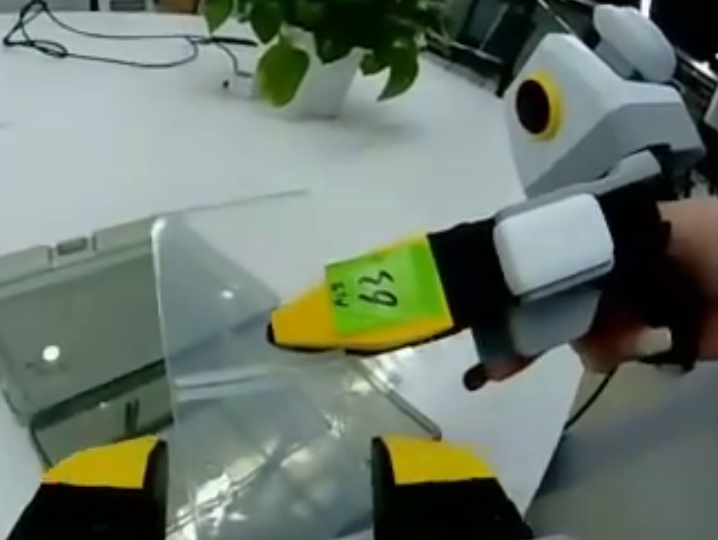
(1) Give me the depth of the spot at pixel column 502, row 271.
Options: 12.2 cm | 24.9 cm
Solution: 12.2 cm
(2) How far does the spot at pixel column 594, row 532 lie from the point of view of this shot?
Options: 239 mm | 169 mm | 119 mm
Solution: 239 mm
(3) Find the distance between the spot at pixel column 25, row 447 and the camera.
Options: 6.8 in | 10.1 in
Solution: 6.8 in
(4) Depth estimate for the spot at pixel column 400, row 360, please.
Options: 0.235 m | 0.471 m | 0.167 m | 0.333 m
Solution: 0.333 m
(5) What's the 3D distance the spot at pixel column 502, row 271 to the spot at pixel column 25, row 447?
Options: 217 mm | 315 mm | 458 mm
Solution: 217 mm
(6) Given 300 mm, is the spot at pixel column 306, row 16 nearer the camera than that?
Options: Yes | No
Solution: No
